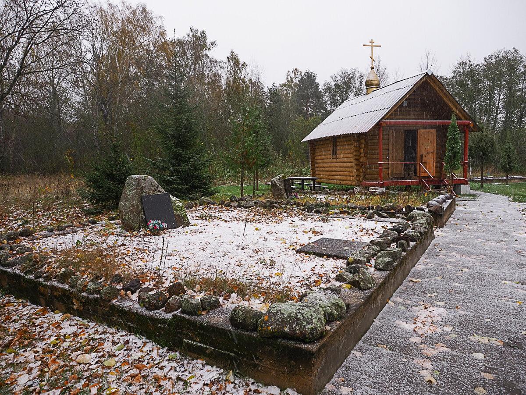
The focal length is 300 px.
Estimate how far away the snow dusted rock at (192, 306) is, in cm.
281.8
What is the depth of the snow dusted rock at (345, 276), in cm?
356.6
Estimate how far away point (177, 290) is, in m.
3.270
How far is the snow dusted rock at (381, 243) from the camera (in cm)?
483.8
